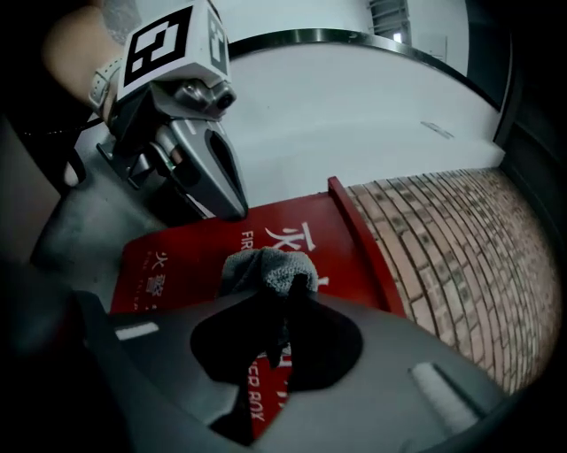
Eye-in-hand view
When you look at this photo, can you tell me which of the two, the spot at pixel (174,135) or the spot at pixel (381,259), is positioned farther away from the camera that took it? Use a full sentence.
Looking at the spot at pixel (174,135) and the spot at pixel (381,259), the one further back is the spot at pixel (381,259).
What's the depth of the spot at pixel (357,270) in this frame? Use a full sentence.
From where the picture was taken, the spot at pixel (357,270) is about 13.2 cm away.
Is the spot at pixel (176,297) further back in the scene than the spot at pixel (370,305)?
yes
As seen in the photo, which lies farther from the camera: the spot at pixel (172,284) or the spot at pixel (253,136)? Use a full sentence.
Of the spot at pixel (172,284) and the spot at pixel (253,136), the one sitting further away is the spot at pixel (253,136).
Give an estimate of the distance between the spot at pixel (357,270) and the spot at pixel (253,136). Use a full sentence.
The actual distance between the spot at pixel (357,270) and the spot at pixel (253,136) is close to 50.2 cm.
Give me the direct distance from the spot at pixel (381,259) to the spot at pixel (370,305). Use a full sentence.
The distance from the spot at pixel (381,259) to the spot at pixel (370,305) is 4.9 cm.
